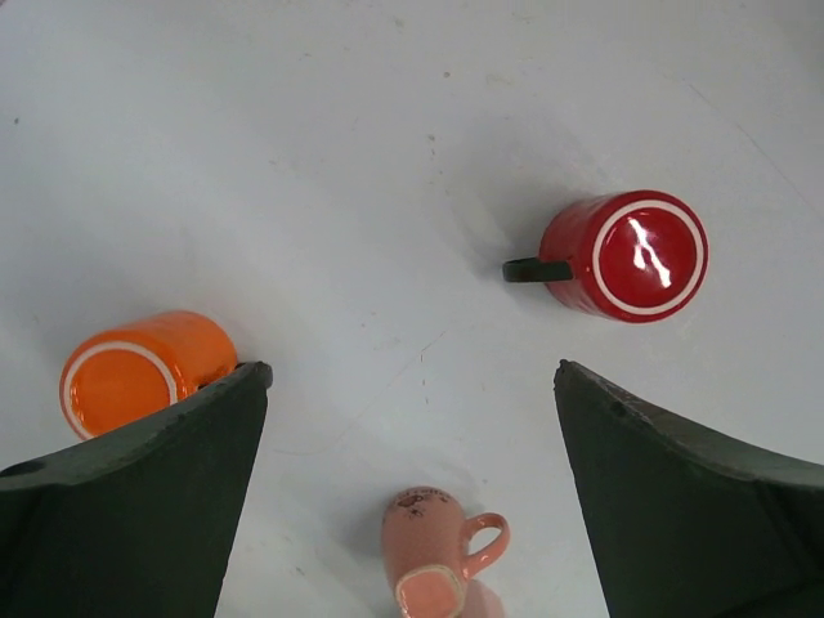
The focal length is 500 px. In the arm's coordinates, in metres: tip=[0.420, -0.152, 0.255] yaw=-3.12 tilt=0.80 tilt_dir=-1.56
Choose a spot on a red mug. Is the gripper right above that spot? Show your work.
Red mug: at (622, 256)
Where the gripper would land: (412, 311)
Error right in the picture ≈ 0.129 m
Error up in the picture ≈ 0.038 m
Picture right, in the arm's axes = (cos(yaw), sin(yaw)) = (cos(-3.12), sin(-3.12)) = (-1.000, -0.022)
Picture up, in the arm's axes = (-sin(yaw), cos(yaw)) = (0.022, -1.000)
Move = error right × picture right + error up × picture up = 0.129 × (-1.000, -0.022) + 0.038 × (0.022, -1.000) = (-0.128, -0.041) m
Goal = tip + move = (0.420, -0.152) + (-0.128, -0.041) = (0.292, -0.193) m
Distance to move = √((-0.128)² + (-0.041)²) = 0.134 m
Lined up (within 0.02 m)? 0.134 ≥ 0.02, so no
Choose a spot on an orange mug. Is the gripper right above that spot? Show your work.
Orange mug: at (144, 366)
Where the gripper would land: (412, 311)
Error right in the picture ≈ -0.163 m
Error up in the picture ≈ -0.026 m
Picture right, in the arm's axes = (cos(yaw), sin(yaw)) = (cos(-3.12), sin(-3.12)) = (-1.000, -0.022)
Picture up, in the arm's axes = (-sin(yaw), cos(yaw)) = (0.022, -1.000)
Move = error right × picture right + error up × picture up = -0.163 × (-1.000, -0.022) + (-0.026) × (0.022, -1.000) = (0.162, 0.030) m
Goal = tip + move = (0.420, -0.152) + (0.162, 0.030) = (0.582, -0.122) m
Distance to move = √(0.162² + 0.030²) = 0.165 m
Lined up (within 0.02 m)? 0.165 ≥ 0.02, so no
